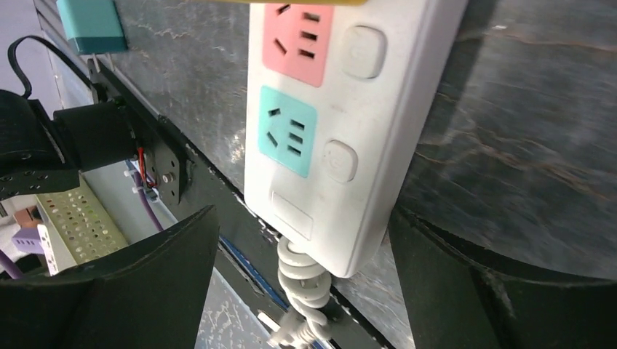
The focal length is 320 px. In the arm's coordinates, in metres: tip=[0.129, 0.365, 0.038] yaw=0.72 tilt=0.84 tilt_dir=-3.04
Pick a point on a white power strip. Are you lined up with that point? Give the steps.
White power strip: pixel (348, 61)
Where the gripper would land if it went straight down: (303, 210)
Gap right in the image ~ 0.022 m
Gap up in the image ~ 0.069 m
Image right, in the arm's axes = (cos(yaw), sin(yaw)) = (cos(0.72), sin(0.72)) = (0.752, 0.659)
Image up, in the arm's axes = (-sin(yaw), cos(yaw)) = (-0.659, 0.752)
Move = gap right * image right + gap up * image up = 0.022 * (0.752, 0.659) + 0.069 * (-0.659, 0.752) = (-0.029, 0.066) m
New position = tip + move = (0.129, 0.365) + (-0.029, 0.066) = (0.100, 0.431) m
Length of the move = sqrt((-0.029)**2 + 0.066**2) = 0.072 m
Lined up (within 0.02 m)? 0.072 >= 0.02, so no
